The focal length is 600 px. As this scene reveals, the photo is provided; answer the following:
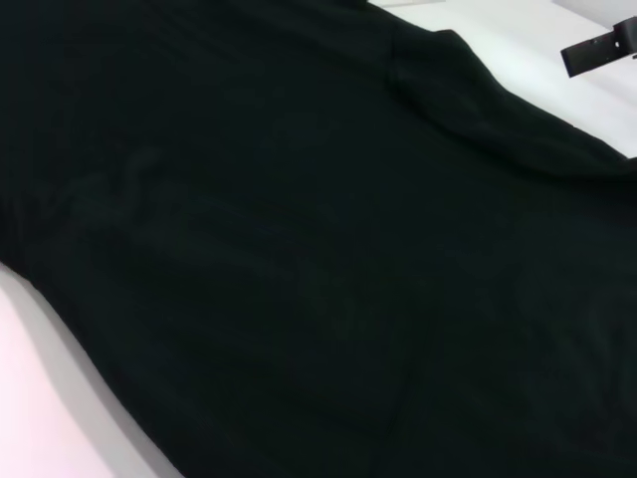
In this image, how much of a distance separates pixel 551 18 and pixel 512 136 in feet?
1.414

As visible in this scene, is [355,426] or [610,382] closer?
[355,426]

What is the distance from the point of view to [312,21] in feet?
1.838

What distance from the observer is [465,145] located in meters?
0.457

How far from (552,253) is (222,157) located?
0.209 meters

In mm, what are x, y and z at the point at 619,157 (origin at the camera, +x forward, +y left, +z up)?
(479, -241, 66)

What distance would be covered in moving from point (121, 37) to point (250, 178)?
7.07 inches

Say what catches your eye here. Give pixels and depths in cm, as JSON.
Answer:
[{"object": "shirt", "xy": [300, 250], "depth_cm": 30.9}]

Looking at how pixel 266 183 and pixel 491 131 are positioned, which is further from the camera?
pixel 491 131

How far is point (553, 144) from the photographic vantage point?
1.567 ft

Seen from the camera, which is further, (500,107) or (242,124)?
(500,107)

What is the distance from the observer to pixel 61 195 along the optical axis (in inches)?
11.27

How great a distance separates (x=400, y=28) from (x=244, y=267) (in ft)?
1.278

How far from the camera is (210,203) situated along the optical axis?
0.316 metres

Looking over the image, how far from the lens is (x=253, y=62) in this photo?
1.528ft

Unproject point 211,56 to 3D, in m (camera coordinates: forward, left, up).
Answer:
(0.455, 0.075, 0.139)

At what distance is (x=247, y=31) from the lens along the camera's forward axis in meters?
0.507

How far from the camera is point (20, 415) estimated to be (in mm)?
211
